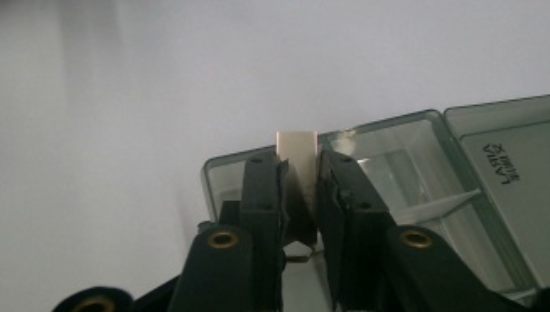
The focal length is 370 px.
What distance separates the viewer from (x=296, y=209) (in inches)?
3.94

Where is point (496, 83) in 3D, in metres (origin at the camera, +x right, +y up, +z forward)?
(0.159, 0.052, 0.265)

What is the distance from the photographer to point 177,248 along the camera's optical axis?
0.647 ft

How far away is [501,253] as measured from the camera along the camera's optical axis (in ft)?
0.598

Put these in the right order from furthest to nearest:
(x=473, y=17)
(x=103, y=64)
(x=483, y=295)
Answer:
1. (x=473, y=17)
2. (x=103, y=64)
3. (x=483, y=295)

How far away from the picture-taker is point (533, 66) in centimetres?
27.5

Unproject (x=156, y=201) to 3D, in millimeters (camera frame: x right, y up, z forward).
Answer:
(-68, -26, 207)

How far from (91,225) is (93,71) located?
106mm

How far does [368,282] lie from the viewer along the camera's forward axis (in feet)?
0.244

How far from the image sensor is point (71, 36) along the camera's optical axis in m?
0.254

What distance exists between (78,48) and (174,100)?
8.2 centimetres

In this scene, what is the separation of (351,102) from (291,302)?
134 millimetres

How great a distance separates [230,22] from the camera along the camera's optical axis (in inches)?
10.66

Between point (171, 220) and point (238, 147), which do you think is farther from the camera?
point (238, 147)

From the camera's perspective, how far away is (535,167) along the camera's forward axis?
22.5cm

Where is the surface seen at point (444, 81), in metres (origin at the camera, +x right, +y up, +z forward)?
(0.120, 0.053, 0.262)

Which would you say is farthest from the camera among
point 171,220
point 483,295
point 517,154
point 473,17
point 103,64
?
point 473,17

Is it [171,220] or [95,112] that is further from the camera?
[95,112]

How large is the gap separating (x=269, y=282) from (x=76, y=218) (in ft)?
0.554

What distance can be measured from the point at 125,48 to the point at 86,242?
0.443 feet

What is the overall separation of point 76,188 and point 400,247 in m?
0.198

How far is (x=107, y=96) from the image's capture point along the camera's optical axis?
23.5 centimetres

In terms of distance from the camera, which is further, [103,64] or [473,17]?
[473,17]
